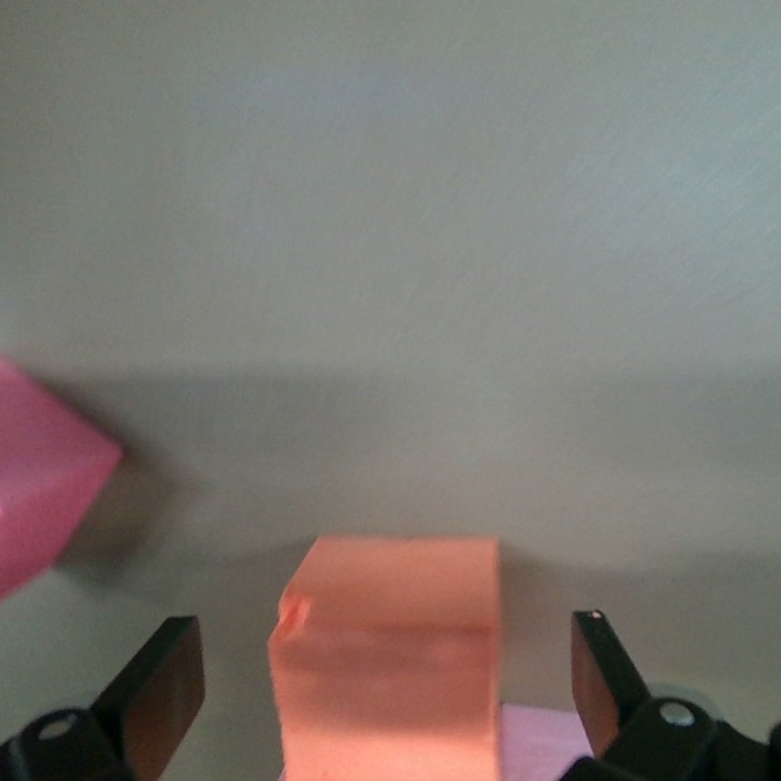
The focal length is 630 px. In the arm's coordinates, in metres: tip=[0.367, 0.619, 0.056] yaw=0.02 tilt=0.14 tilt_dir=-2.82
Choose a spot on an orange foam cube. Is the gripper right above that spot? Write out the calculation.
Orange foam cube: pixel (384, 643)
Spot straight below the gripper: (394, 606)
Gap right in the image ≈ -0.002 m
Gap up in the image ≈ -0.007 m
Image right, in the arm's axes = (cos(yaw), sin(yaw)) = (cos(0.02), sin(0.02)) = (1.000, 0.020)
Image up, in the arm's axes = (-sin(yaw), cos(yaw)) = (-0.020, 1.000)
Move = gap right × image right + gap up × image up = -0.002 × (1.000, 0.020) + (-0.007) × (-0.020, 1.000) = (-0.002, -0.007) m
Target = tip + move = (0.367, 0.619) + (-0.002, -0.007) = (0.365, 0.612) m
Length of the move = √((-0.002)² + (-0.007)²) = 0.007 m
Lined up (within 0.02 m)? 0.007 < 0.02, so yes
